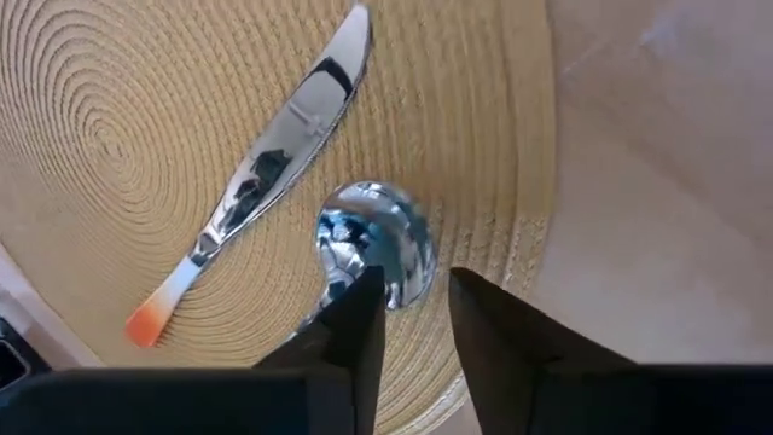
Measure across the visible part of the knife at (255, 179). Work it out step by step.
Actual size ≈ 2.1 cm
Endpoints: (238, 166), (280, 197)
Apparent size = √((280 − 238)² + (197 − 166)²) = 52 px
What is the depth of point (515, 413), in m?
0.068
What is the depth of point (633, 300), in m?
0.106
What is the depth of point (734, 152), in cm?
8.6
